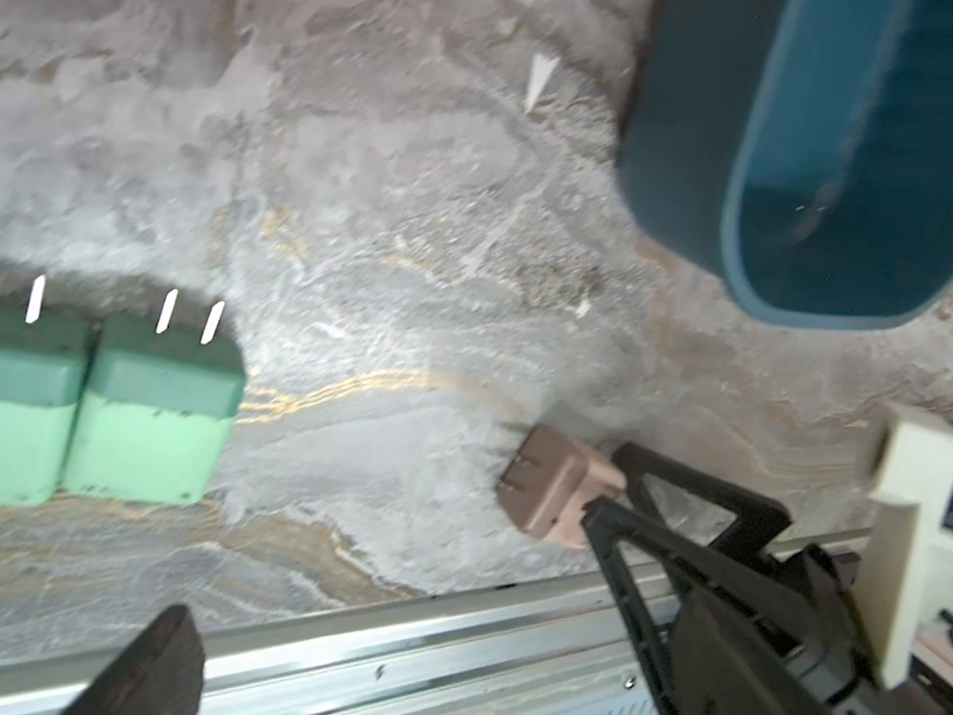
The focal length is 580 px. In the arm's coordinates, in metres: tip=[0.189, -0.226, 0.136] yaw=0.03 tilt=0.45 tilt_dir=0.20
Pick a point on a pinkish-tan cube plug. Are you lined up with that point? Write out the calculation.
Pinkish-tan cube plug: pixel (559, 473)
Going straight down, the gripper lands at: (287, 315)
Error right in the image ≈ 0.103 m
Error up in the image ≈ -0.080 m
Image right, in the arm's axes = (cos(yaw), sin(yaw)) = (cos(0.03), sin(0.03)) = (1.000, 0.030)
Image up, in the arm's axes = (-sin(yaw), cos(yaw)) = (-0.030, 1.000)
Move = error right * image right + error up * image up = 0.103 * (1.000, 0.030) + (-0.080) * (-0.030, 1.000) = (0.105, -0.077) m
New position = tip + move = (0.189, -0.226) + (0.105, -0.077) = (0.294, -0.303) m
Distance to move = sqrt(0.105^2 + (-0.077)^2) = 0.130 m
Lined up (within 0.02 m)? 0.130 >= 0.02, so no
